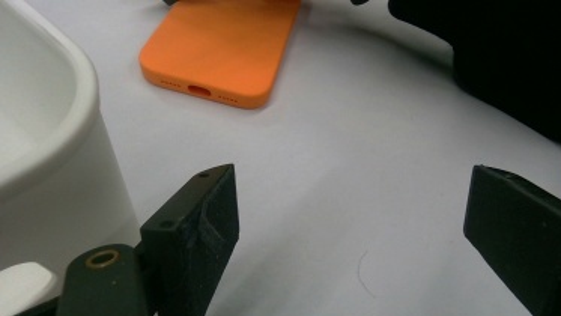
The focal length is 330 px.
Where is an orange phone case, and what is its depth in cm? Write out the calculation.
Location: (211, 54)
Opposite edges: (160, 25), (280, 56)
Size in the image = sqrt((280 - 160)**2 + (56 - 25)**2) = 124 px
Actual size ~ 7.3 cm
Distance from the camera = focal length * actual size / size in the image = 330 * 7.3 / 124 = 19.4 cm
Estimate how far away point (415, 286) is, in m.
0.154
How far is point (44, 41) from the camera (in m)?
0.061
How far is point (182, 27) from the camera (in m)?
0.196
